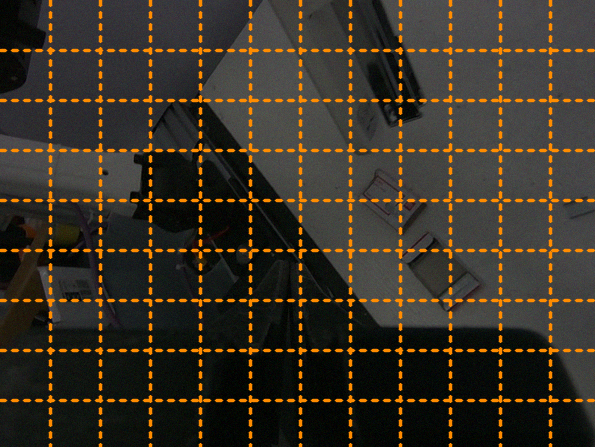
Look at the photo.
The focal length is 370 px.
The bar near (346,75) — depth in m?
0.137 m
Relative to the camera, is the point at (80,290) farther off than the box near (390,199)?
yep
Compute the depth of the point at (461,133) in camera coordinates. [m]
0.364 m
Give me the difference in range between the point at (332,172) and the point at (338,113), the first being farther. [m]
0.306 m
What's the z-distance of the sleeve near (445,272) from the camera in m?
0.342 m
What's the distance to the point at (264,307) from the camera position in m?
0.093 m
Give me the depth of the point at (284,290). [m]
0.107 m
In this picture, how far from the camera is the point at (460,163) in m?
0.359 m
